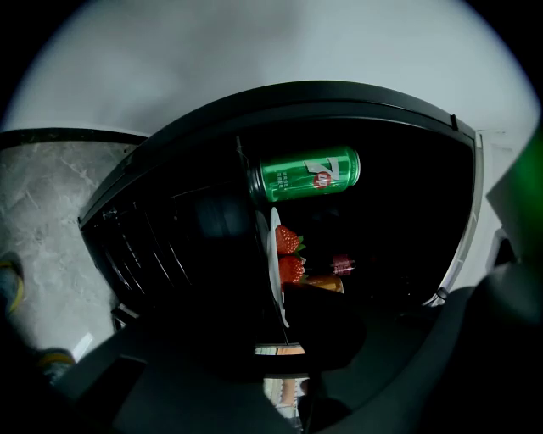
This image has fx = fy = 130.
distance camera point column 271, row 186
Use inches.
5.0 in
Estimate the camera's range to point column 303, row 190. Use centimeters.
13.0 cm
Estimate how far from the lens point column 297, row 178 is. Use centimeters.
12.4 cm
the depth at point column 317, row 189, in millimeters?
129 mm
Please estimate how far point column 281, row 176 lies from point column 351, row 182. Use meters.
0.079 m
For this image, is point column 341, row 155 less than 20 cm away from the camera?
yes
